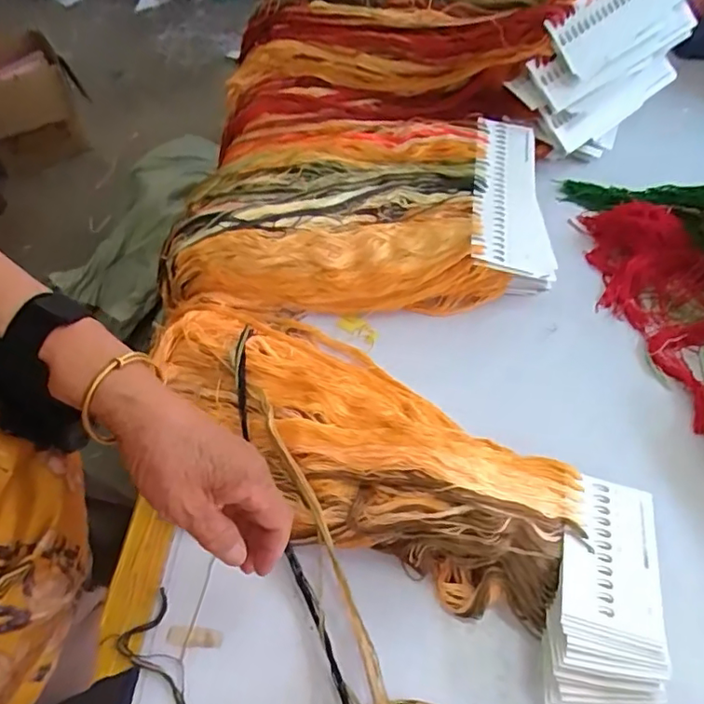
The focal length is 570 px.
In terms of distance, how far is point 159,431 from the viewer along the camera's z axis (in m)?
0.302

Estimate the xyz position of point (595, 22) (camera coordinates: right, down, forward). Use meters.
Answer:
(0.316, -0.426, 0.777)

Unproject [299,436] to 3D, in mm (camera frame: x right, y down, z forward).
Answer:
(-49, 78, 523)

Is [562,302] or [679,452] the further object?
[562,302]

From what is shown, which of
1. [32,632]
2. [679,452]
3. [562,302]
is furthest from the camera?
[562,302]

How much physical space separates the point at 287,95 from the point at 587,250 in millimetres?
500

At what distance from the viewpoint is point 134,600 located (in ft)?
1.594

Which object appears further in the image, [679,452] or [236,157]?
[236,157]

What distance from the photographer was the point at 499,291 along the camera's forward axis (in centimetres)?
69.2

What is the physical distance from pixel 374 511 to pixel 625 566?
204 mm

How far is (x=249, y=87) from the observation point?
3.051 ft

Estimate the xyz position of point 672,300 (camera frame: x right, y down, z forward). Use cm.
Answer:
(37.6, -6.0, 68.7)

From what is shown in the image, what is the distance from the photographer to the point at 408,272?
670 mm

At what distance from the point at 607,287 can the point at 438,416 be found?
0.286 meters

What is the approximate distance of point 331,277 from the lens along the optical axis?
2.217 feet

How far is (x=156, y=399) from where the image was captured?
1.022 feet

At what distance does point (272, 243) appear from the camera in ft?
2.254

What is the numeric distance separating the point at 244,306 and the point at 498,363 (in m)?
0.308

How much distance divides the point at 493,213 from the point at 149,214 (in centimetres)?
93.2

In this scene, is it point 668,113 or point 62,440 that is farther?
point 668,113

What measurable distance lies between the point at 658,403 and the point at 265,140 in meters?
0.611

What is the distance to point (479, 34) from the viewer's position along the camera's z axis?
806 millimetres

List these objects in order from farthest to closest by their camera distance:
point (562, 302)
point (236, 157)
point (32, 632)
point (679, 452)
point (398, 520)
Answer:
point (236, 157) → point (562, 302) → point (679, 452) → point (398, 520) → point (32, 632)
